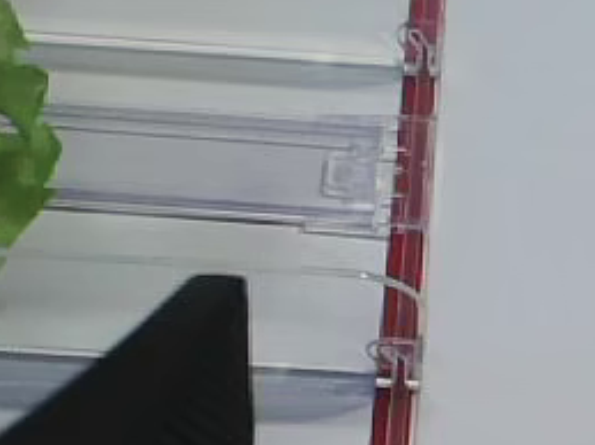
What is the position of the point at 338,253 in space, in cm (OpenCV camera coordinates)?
(1.2, 0.9, 32.2)

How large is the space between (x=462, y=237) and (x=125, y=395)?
23.6 centimetres

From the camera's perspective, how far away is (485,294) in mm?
313

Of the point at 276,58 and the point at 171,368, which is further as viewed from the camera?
the point at 276,58

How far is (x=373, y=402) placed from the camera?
11.76 inches

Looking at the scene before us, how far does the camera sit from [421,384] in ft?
0.99

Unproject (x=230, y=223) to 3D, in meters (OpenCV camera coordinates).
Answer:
(-0.019, 0.000, 0.329)

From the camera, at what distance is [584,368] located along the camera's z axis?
11.80 inches

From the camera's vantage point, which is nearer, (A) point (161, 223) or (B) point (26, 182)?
(B) point (26, 182)

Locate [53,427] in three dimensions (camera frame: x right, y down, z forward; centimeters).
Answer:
(-1.8, 1.5, 9.0)

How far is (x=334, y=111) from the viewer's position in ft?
1.14

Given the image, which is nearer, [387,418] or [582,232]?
[387,418]

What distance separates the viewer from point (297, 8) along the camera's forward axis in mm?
370

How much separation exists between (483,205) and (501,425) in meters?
0.07

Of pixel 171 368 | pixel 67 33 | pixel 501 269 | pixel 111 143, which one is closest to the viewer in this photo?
pixel 171 368

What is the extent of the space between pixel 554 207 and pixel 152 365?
244 millimetres

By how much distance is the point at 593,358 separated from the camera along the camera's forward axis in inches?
11.84

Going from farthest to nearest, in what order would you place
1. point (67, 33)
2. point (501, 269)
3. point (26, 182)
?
point (67, 33), point (501, 269), point (26, 182)

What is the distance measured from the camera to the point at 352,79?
0.35 metres

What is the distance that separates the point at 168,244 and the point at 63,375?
0.146 feet

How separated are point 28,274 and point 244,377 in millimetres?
213

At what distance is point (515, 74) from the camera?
35.1 cm

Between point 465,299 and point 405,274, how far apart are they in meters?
0.02
